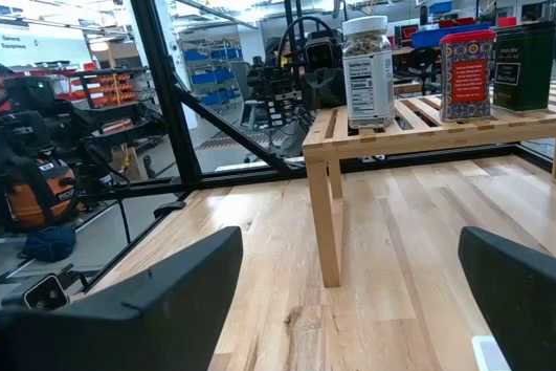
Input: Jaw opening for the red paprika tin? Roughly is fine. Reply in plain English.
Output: Somewhere near 4 cm.
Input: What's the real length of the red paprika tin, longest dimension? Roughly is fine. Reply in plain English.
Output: 8 cm.
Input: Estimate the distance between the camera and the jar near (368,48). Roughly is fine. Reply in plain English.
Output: Its depth is about 34 cm.
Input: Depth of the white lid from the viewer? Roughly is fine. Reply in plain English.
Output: The depth is 33 cm.
